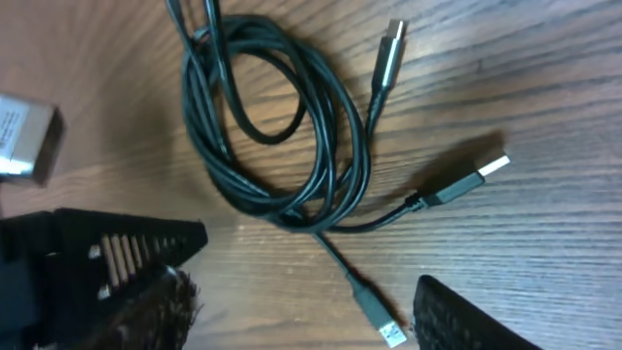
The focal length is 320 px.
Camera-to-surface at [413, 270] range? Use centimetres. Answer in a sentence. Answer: From the viewpoint of this photo, the surface at [413, 270] is 17.8 cm away.
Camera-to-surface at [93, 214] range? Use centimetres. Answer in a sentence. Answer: From the viewpoint of this photo, the surface at [93, 214] is 16.4 cm away.
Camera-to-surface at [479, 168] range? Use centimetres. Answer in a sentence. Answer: From the viewpoint of this photo, the surface at [479, 168] is 13.4 cm away.
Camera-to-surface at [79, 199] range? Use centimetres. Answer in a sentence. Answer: From the viewpoint of this photo, the surface at [79, 199] is 34.9 cm away.
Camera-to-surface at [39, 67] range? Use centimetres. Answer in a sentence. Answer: From the viewpoint of this photo, the surface at [39, 67] is 30.3 cm away.
